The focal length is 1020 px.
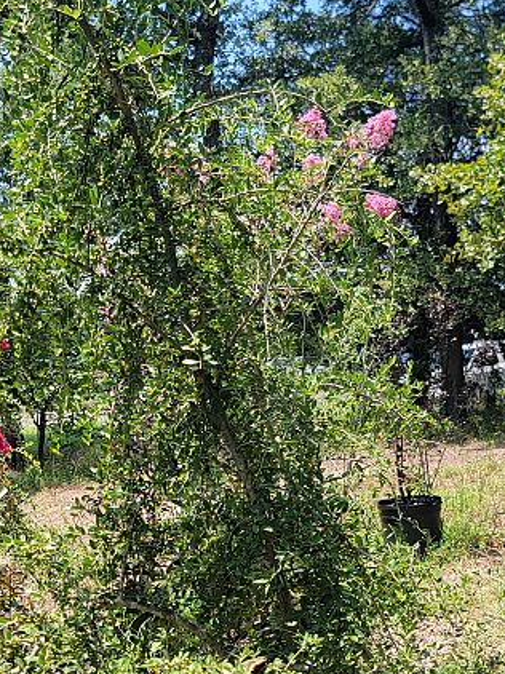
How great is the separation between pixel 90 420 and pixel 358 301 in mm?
662

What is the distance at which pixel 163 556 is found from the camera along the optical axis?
87.4 inches

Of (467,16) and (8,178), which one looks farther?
(467,16)

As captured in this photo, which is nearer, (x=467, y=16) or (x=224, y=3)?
(x=224, y=3)

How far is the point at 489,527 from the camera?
22.7 feet

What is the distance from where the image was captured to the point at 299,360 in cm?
225

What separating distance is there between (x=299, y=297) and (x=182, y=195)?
0.34m

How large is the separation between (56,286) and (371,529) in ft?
2.88

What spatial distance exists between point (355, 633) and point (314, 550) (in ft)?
0.65

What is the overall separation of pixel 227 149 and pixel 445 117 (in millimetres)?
13492

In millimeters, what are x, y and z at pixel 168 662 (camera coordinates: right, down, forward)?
(-168, 649, 1973)

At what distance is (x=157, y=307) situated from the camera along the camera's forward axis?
7.01ft

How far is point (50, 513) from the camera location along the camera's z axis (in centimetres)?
390

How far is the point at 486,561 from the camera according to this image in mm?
6254

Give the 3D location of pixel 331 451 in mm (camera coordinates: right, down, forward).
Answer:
(188, 274, 2412)

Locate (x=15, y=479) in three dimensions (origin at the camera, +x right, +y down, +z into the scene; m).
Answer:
(-0.62, 0.38, 2.65)

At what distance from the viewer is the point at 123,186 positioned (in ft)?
7.03

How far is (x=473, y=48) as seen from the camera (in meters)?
15.2

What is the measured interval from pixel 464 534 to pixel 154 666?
16.3 ft

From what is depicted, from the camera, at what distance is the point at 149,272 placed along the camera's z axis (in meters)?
2.16
